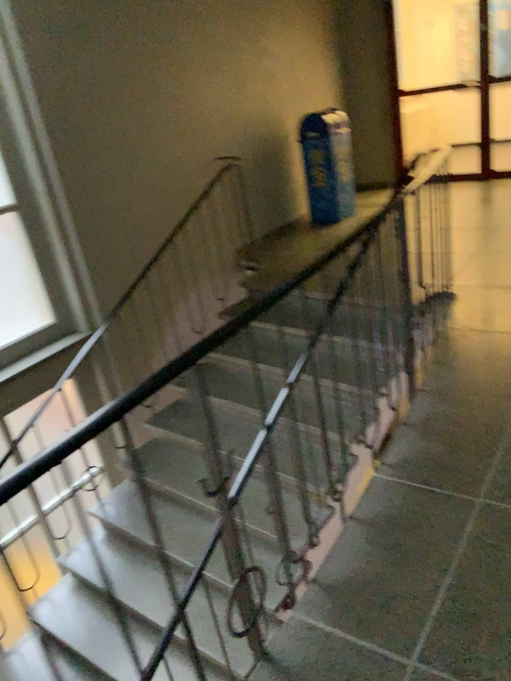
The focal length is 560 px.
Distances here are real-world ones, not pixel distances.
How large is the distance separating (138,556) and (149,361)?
4.62 ft

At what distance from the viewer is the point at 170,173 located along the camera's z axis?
462cm

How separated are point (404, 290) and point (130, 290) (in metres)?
2.31

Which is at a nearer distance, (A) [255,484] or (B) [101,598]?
(A) [255,484]

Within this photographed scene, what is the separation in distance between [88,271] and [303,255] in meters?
1.83

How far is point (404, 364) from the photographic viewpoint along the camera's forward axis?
265 centimetres

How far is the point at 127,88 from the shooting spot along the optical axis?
415cm

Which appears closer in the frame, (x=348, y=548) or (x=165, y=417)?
(x=348, y=548)

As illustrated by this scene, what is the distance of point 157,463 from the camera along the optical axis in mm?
3967

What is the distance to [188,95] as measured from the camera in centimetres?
472

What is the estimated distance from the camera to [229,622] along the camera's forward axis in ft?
9.52

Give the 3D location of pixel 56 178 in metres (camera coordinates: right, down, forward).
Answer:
(-1.32, -1.03, 3.76)

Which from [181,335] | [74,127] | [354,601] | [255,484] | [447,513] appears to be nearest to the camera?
[354,601]

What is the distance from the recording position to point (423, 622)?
1.54m

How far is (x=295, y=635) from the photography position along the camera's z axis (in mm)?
1573

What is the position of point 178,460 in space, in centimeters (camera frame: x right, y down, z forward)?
(-52, 88, 388)

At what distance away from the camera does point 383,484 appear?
6.83ft

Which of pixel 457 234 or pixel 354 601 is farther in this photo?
pixel 457 234

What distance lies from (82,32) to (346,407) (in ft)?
9.94

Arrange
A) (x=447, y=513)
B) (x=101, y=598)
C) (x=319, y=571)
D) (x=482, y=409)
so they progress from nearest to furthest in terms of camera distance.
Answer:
1. (x=319, y=571)
2. (x=447, y=513)
3. (x=482, y=409)
4. (x=101, y=598)

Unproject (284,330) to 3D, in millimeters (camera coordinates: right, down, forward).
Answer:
(216, -23, 3982)

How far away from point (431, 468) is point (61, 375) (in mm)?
2745

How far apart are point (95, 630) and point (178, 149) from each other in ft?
11.7
